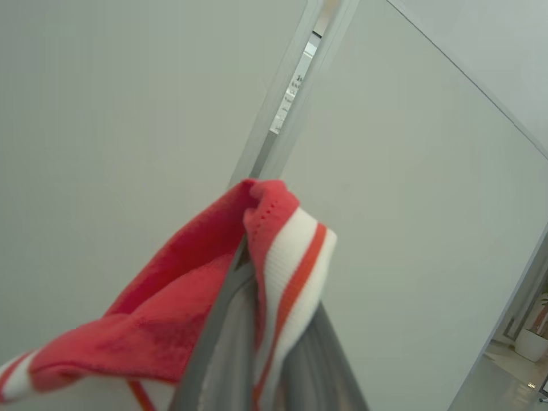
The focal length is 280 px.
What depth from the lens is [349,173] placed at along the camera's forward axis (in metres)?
0.631

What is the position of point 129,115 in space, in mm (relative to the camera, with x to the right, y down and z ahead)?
(-240, -151, 450)

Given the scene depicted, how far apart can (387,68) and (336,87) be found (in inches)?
5.19

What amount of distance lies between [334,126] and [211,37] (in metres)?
0.291

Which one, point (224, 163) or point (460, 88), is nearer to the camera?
point (224, 163)

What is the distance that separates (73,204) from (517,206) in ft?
3.850

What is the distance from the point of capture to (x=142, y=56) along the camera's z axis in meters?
0.436

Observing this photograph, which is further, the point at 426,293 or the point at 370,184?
the point at 426,293

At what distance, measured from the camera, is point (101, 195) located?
0.462 metres

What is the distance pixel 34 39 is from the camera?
37.6 centimetres

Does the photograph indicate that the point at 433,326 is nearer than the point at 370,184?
No

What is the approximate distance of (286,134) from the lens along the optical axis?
55.9 centimetres

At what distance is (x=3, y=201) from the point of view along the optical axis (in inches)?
16.11

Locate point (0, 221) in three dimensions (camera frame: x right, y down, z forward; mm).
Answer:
(-442, 26, 413)

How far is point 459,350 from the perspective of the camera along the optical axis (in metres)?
0.916

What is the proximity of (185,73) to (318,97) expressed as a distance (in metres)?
0.262

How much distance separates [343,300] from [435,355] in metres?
0.430

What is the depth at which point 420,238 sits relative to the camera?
2.450 ft

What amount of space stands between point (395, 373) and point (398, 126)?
0.696 m

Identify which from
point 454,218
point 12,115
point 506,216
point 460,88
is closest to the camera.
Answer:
point 12,115

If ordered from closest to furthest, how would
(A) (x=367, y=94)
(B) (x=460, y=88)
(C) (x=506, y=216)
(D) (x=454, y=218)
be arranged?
(A) (x=367, y=94) < (B) (x=460, y=88) < (D) (x=454, y=218) < (C) (x=506, y=216)

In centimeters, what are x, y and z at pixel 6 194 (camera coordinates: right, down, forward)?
(-42.6, -1.7, 40.9)

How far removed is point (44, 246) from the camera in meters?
0.446
